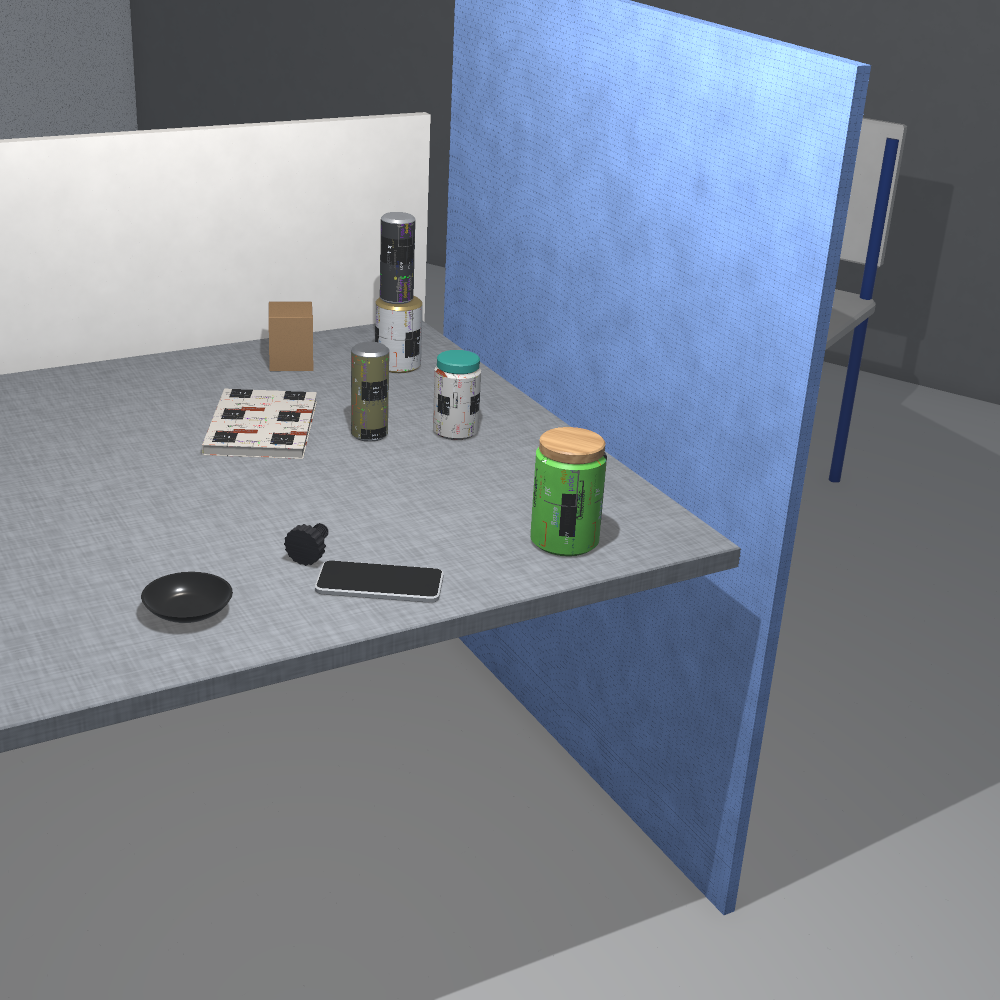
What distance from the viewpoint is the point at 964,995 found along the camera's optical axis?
2.01 metres

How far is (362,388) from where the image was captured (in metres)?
2.02

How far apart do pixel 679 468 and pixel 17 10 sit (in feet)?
11.94

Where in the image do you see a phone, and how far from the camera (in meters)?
(379,581), 1.691 meters

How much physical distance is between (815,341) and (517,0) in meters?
0.80

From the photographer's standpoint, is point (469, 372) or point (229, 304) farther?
point (229, 304)

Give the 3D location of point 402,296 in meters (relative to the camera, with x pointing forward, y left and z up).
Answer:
(2.249, 0.151, 0.316)

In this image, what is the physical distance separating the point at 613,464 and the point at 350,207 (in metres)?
0.69

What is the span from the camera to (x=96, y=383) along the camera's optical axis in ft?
7.20

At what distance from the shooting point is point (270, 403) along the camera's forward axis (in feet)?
6.96

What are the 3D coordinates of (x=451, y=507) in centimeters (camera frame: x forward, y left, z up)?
(188.8, 6.3, -1.0)

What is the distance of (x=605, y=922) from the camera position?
2.10m

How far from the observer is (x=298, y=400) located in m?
2.14

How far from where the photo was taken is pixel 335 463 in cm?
198.8

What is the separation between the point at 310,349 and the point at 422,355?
0.20 metres

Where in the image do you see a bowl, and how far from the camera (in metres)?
[187, 596], 1.647 metres

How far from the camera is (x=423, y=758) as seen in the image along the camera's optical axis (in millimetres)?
2430

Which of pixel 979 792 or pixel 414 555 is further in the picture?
pixel 979 792

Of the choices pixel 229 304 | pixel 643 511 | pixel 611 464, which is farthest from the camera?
pixel 229 304
